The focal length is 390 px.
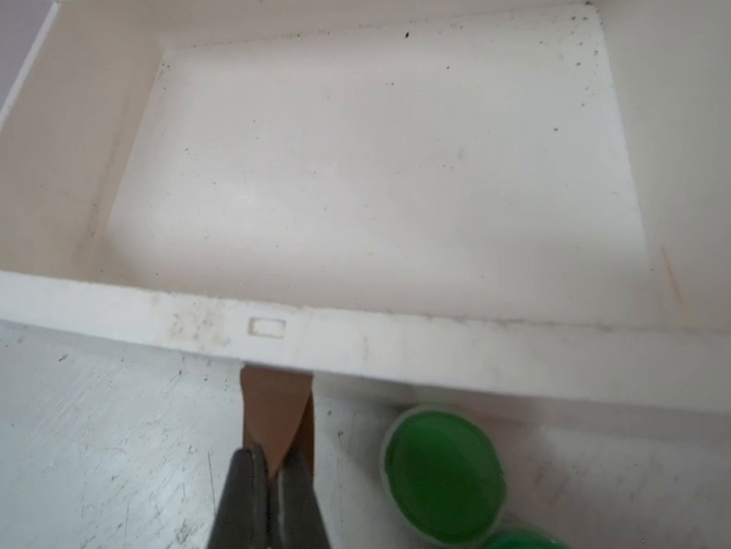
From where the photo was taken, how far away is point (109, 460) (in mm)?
147

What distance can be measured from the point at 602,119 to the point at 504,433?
0.389ft

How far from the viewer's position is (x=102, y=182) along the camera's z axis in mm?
172

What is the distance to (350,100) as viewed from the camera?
19.0 cm

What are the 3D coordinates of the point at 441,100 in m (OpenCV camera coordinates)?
(0.032, -0.074, 0.186)

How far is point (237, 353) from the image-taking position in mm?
91

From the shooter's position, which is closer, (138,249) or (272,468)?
(272,468)

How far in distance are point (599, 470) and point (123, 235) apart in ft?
0.685

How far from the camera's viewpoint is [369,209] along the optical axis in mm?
173

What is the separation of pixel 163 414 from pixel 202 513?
0.039m

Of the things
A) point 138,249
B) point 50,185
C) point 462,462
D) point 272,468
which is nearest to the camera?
point 272,468

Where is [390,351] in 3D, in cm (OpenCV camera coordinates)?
(0.4, 1.6, 9.1)

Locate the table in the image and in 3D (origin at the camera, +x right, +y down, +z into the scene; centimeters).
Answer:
(7, 475), at (-15.4, 8.2, 14.4)

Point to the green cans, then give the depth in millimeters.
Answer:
[443,475], 118 millimeters

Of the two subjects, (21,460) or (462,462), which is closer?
(462,462)

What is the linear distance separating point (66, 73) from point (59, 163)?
0.123ft

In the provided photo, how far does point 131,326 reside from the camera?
93 millimetres

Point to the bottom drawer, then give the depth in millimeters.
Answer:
(99, 305), 95 millimeters

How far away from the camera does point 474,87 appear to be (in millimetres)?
186

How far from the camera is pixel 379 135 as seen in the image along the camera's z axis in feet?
0.601
